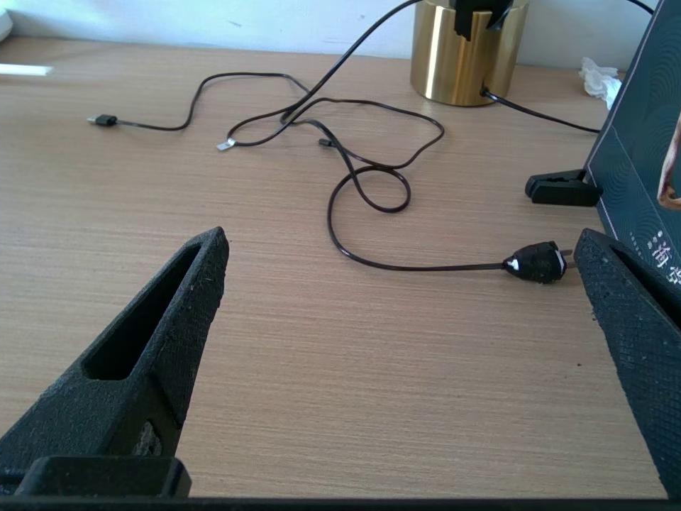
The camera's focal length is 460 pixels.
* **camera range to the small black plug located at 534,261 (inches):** 13.7
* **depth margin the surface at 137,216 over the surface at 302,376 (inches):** 4.0
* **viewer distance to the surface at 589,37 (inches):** 23.3
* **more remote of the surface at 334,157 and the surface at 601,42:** surface at 601,42
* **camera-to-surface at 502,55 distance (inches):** 20.5
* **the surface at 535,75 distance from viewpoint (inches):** 23.3
